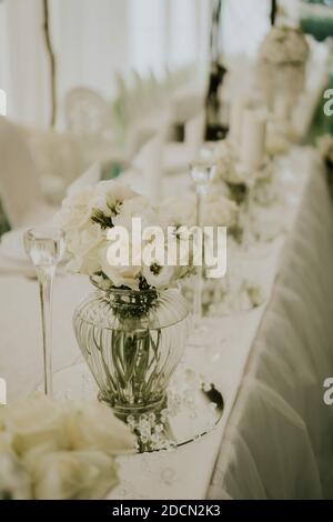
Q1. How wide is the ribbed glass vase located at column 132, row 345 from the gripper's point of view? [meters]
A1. That'd be about 0.131 m.

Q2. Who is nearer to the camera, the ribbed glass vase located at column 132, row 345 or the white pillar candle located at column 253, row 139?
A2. Pretty sure it's the ribbed glass vase.

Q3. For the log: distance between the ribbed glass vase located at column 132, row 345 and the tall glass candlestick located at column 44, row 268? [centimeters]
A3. Straight line: 14.3 cm.

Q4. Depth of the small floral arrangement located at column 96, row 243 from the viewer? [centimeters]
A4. Depth: 119.3 cm.

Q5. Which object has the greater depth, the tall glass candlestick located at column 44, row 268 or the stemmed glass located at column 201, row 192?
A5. I think the stemmed glass.

